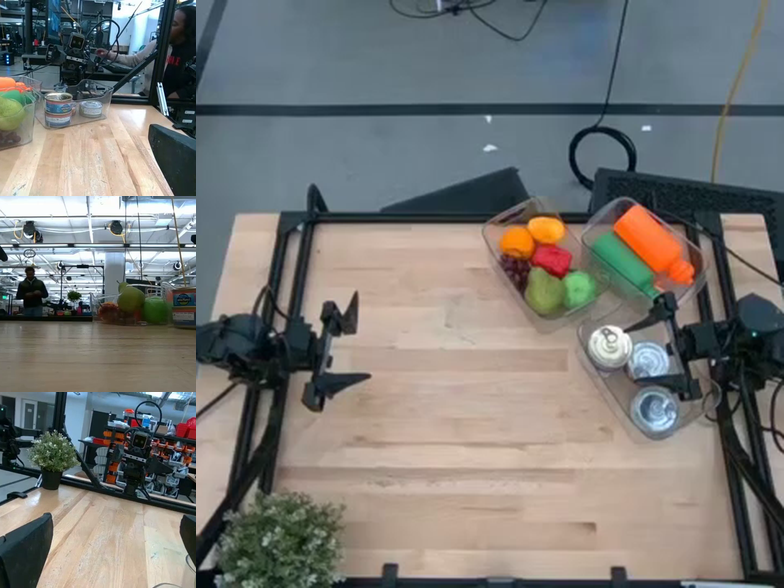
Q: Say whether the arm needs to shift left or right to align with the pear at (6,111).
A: left
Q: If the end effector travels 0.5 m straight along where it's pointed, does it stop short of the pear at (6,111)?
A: No.
